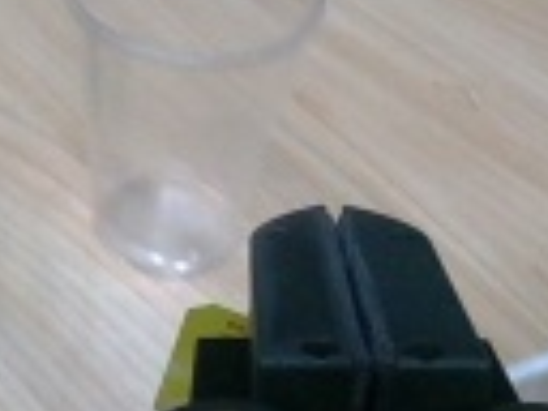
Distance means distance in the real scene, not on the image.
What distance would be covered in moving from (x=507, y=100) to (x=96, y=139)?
20.0cm

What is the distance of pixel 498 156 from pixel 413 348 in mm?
300

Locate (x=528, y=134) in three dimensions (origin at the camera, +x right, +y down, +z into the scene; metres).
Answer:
(0.103, -0.028, 0.383)

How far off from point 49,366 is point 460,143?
18.7 cm

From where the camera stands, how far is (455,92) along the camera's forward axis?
396 millimetres

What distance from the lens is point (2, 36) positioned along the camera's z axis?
374mm

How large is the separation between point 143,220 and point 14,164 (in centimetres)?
7.0

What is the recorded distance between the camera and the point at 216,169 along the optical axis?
266mm

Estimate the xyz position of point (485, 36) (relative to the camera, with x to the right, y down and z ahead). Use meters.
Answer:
(0.096, -0.076, 0.430)

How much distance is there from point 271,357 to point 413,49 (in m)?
0.348

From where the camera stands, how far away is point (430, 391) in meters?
0.079

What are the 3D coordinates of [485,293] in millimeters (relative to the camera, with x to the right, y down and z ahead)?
(71, 30, 317)

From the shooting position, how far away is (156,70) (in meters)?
0.230

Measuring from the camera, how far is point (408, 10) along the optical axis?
435mm

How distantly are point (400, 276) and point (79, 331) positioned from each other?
0.655 feet

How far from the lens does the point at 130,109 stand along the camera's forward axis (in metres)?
0.245

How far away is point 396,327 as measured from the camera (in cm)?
8.5

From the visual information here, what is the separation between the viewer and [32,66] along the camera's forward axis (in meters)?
0.364
